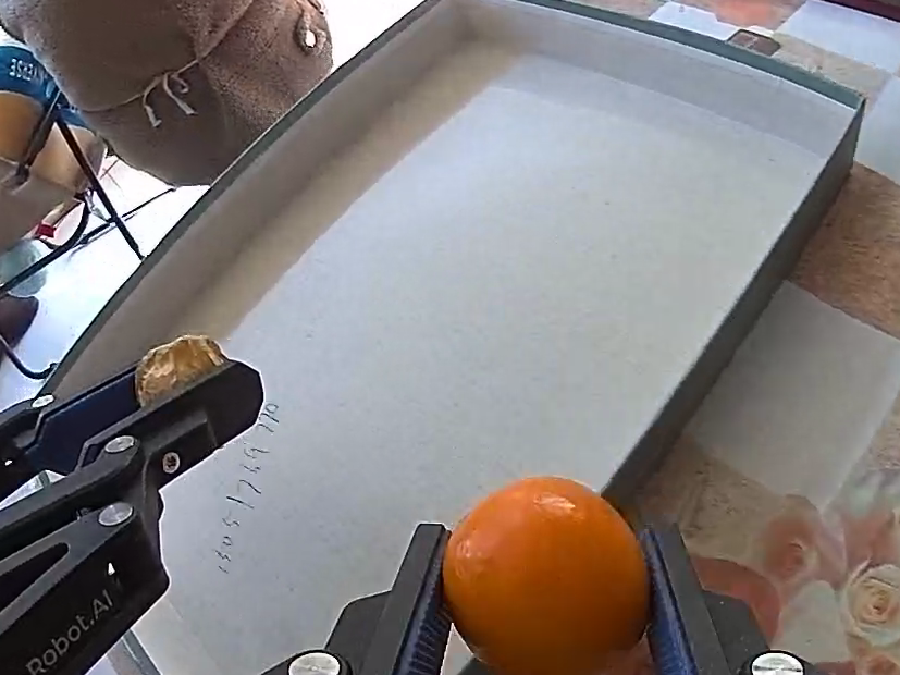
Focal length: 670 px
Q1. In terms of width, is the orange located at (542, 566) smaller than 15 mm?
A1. no

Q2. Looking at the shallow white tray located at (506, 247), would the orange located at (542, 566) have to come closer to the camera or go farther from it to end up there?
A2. farther

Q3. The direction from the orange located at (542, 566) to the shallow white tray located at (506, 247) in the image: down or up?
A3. up

